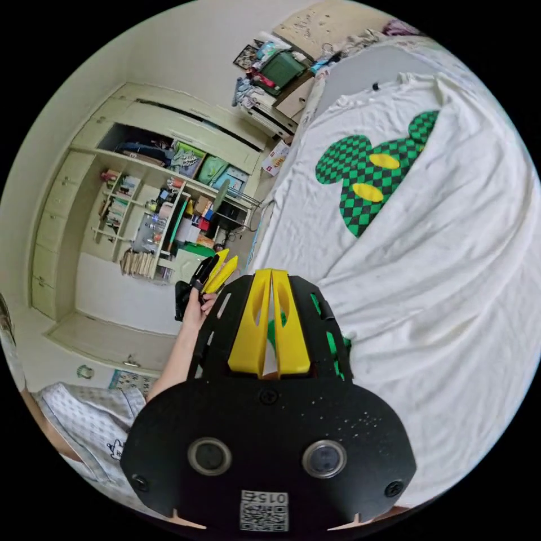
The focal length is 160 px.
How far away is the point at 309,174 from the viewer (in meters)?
0.315

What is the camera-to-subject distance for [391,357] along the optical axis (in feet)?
0.394

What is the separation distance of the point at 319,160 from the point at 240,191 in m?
2.082

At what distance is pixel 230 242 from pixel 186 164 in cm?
128.1

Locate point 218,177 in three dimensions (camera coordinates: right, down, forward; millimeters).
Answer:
(-728, -1315, 1862)

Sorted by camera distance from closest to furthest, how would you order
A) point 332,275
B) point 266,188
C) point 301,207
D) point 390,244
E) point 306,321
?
1. point 306,321
2. point 390,244
3. point 332,275
4. point 301,207
5. point 266,188

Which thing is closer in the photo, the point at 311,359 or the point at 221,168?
the point at 311,359

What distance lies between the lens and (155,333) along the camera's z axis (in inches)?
78.94

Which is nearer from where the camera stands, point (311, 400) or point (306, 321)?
point (311, 400)

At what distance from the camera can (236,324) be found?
7.6 centimetres

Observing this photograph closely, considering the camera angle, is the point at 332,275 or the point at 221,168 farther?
the point at 221,168

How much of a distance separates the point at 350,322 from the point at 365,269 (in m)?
0.066

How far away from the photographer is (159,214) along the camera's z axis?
1.578 metres

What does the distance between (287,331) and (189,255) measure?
2.047 metres

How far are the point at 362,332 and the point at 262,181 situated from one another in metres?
2.293

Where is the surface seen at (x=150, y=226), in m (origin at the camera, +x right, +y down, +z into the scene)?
(-1.501, -0.590, 1.582)

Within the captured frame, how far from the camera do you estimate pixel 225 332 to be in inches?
2.84

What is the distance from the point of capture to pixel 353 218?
203mm

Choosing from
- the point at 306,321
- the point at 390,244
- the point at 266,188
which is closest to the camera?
the point at 306,321

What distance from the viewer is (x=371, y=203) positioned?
182 mm

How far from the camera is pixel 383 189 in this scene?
0.168m

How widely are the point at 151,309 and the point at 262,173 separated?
101.20 inches

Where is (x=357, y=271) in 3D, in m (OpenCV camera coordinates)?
(0.107, -0.003, 0.182)
